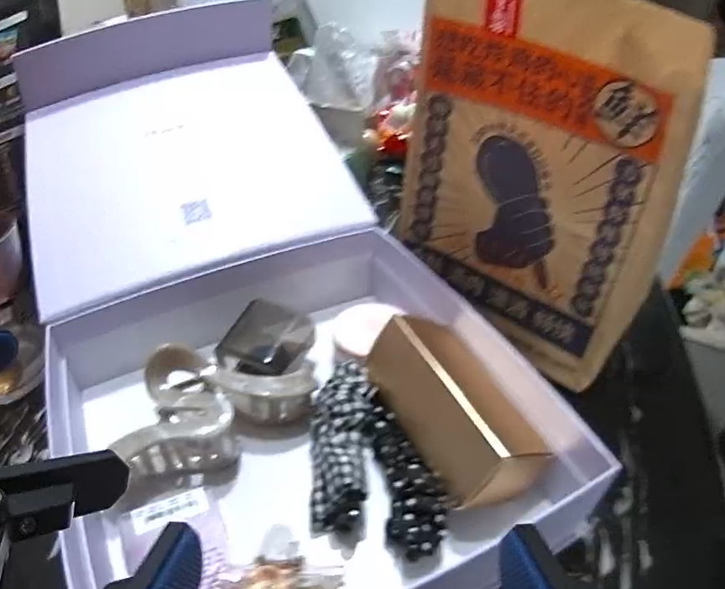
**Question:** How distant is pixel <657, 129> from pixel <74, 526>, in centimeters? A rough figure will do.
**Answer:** I'd say 32 cm.

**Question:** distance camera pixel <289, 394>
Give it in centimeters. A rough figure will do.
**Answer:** About 25 cm.

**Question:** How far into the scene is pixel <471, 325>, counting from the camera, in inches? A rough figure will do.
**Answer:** I'd estimate 11 in.

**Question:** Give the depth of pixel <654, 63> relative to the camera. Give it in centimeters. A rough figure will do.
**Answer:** It's roughly 20 cm from the lens.

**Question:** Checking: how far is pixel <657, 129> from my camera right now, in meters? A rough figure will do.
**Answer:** About 0.21 m.

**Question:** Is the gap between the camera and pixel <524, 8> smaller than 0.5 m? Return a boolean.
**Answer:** True

